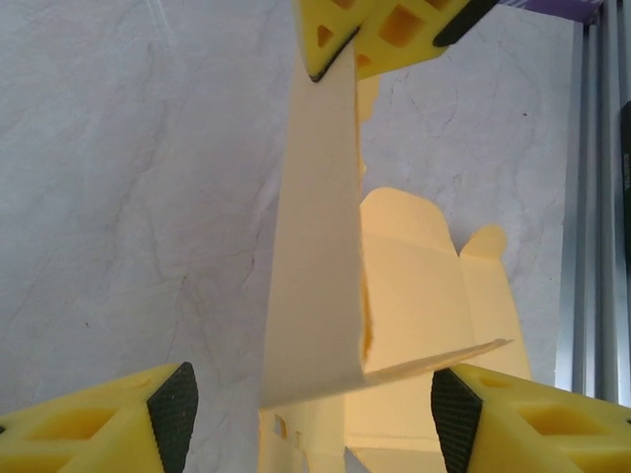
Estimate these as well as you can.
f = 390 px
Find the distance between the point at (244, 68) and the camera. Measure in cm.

Roughly 42.0 cm.

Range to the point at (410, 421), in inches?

About 9.6 in.

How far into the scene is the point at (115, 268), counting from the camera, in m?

It's roughly 0.303 m from the lens.

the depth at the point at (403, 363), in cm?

I'd estimate 25.5 cm.

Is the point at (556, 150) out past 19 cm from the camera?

Yes

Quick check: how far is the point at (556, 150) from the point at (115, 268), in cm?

Just about 41.5 cm.

